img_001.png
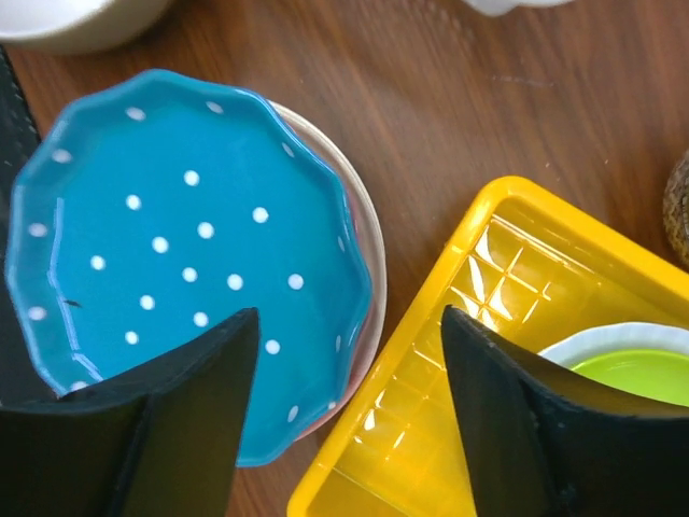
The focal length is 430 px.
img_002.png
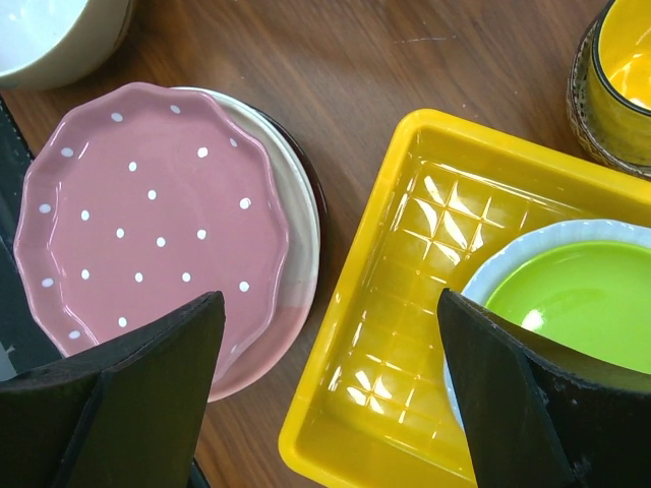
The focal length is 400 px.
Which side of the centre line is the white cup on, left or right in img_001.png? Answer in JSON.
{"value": "left"}
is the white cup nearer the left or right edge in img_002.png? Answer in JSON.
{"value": "left"}
